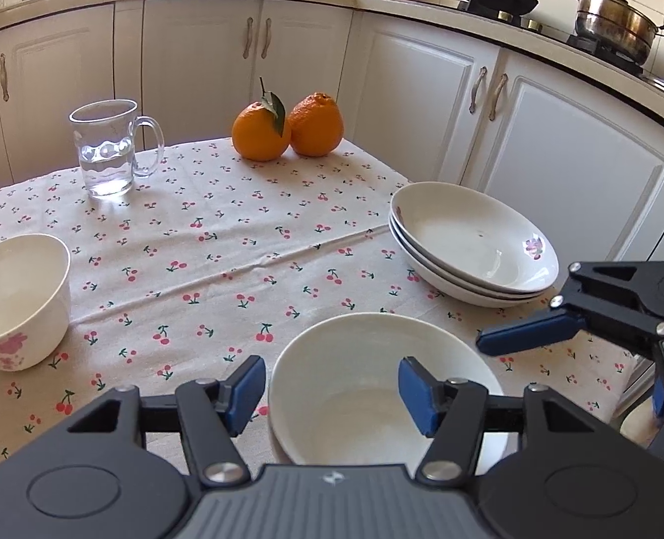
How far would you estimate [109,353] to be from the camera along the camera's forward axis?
216 millimetres

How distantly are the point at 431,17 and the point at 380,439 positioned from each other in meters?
1.106

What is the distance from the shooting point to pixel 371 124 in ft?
4.164

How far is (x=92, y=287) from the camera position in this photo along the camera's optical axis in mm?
257

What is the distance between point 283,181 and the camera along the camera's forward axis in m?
0.442

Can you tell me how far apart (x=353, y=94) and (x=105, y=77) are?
878mm

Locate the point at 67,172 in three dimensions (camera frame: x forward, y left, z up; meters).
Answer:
(0.387, 0.350, 0.131)

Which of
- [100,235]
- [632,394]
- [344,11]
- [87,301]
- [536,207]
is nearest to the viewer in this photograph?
[87,301]

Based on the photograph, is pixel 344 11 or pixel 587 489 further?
pixel 344 11

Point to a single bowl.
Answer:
(10, 300)

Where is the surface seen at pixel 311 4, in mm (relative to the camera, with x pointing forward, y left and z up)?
(1023, 72, 904)

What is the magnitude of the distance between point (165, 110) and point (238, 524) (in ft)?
3.957

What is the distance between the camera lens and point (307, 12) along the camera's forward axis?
3.403ft

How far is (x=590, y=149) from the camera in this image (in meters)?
0.693

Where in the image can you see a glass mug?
(106, 147)

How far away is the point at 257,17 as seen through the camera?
96.0 cm

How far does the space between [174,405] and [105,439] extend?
2.9cm

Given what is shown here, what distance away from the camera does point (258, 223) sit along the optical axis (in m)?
0.358

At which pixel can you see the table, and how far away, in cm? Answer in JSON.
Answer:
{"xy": [238, 241], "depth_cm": 33.4}

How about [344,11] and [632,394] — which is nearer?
[632,394]
